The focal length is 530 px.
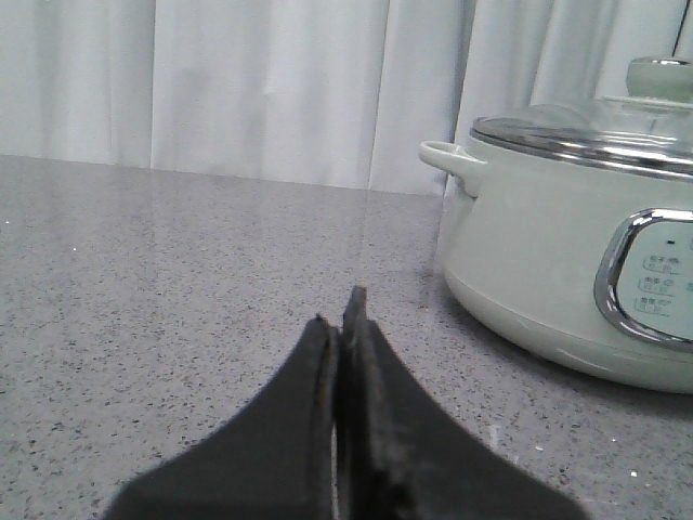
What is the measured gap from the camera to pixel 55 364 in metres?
0.292

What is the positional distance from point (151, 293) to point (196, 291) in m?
0.031

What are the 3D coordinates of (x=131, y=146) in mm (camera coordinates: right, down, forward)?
(-310, -128, 767)

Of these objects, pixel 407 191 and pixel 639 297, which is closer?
pixel 639 297

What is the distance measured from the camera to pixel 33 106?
0.746 meters

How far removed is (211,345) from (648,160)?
0.264 meters

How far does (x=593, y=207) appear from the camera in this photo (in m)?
0.288

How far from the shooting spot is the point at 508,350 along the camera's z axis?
35.1 centimetres

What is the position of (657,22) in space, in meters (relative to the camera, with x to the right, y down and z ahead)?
(0.416, -0.287, 0.718)

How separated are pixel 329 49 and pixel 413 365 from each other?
52.9cm

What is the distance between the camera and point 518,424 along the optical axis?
0.907 feet

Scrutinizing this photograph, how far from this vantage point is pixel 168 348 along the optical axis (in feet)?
1.042

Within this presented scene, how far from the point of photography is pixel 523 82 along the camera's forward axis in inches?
29.64

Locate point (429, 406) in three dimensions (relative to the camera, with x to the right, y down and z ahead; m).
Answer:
(0.013, 0.027, 0.083)

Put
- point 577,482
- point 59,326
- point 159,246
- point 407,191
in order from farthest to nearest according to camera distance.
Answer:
point 407,191 → point 159,246 → point 59,326 → point 577,482

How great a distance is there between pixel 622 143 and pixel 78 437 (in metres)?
0.308

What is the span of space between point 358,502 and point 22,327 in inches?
12.59

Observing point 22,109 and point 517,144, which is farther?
point 22,109

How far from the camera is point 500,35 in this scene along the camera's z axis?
28.23 inches

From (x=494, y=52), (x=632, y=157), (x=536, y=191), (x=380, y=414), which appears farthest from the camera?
(x=494, y=52)

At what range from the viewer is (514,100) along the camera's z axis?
0.758 m

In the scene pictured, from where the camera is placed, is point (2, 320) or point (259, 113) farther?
point (259, 113)

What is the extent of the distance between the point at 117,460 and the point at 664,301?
0.272 metres
